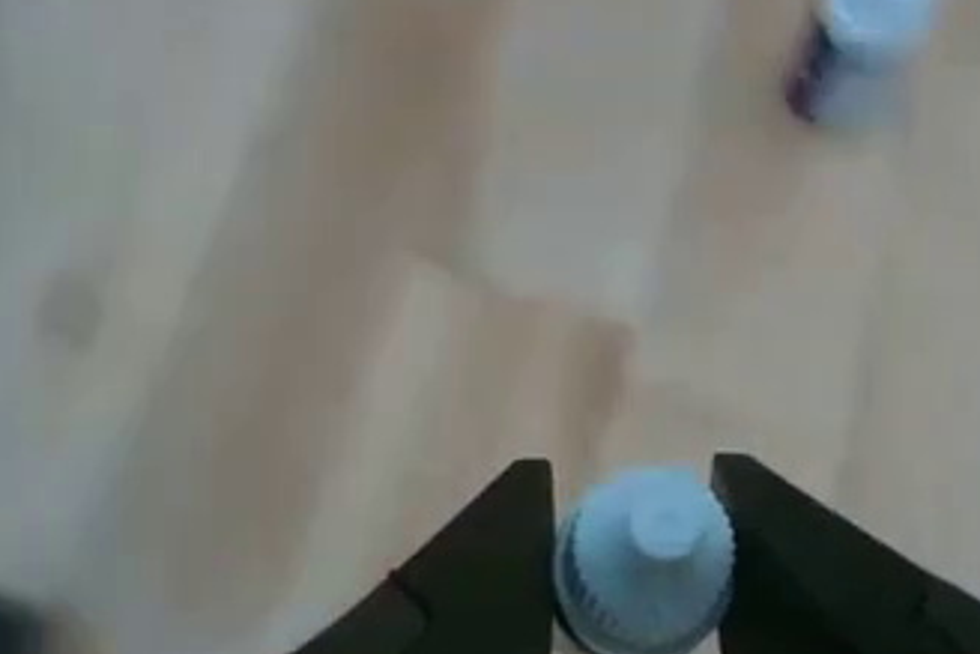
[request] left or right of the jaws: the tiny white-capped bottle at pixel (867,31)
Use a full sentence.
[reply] Measured against the claw, the tiny white-capped bottle at pixel (867,31) lies right.
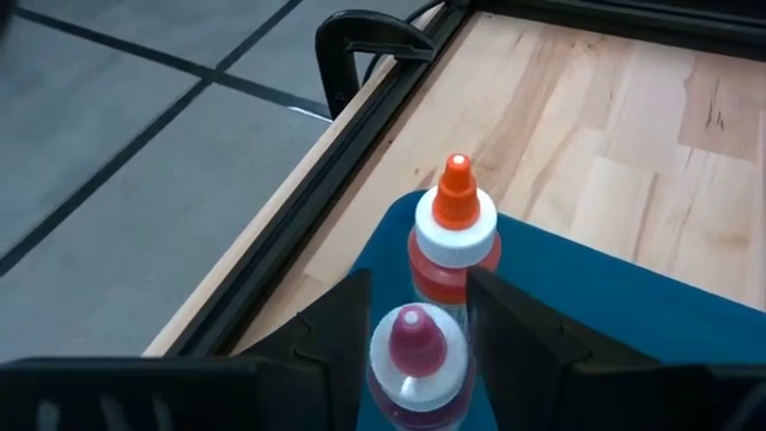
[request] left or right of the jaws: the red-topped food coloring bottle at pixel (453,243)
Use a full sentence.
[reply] Measured against the claw, the red-topped food coloring bottle at pixel (453,243) lies right.
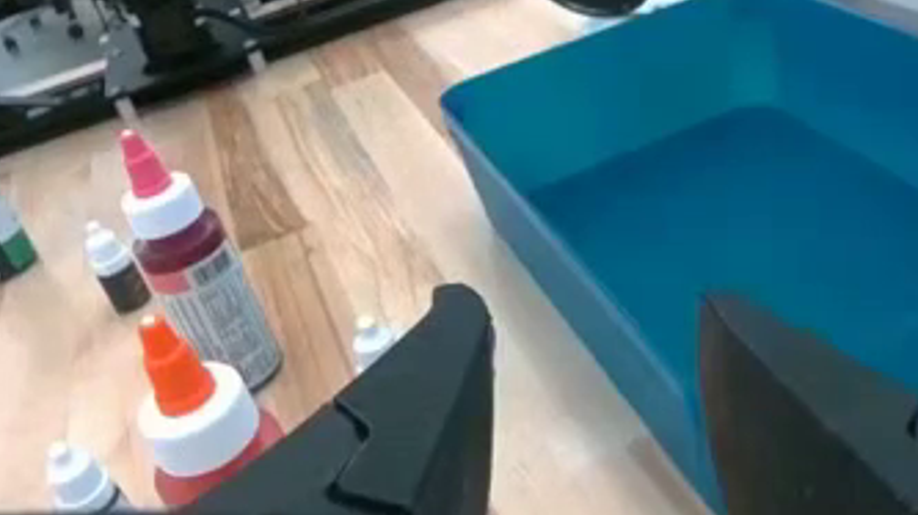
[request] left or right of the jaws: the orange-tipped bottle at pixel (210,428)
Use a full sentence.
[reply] Measured against the claw, the orange-tipped bottle at pixel (210,428) lies left.
